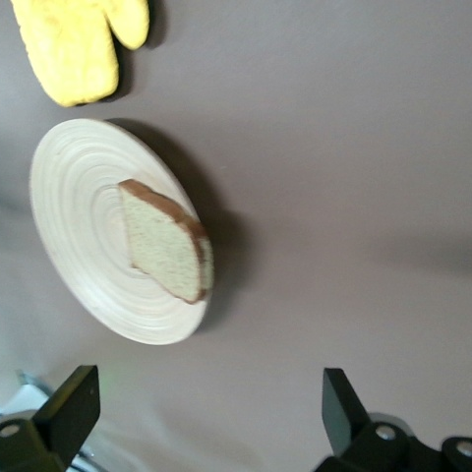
(1) position of the bread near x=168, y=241 wrt camera, x right, y down, z forward, units millimetres?
Solution: (-73, 4, 393)
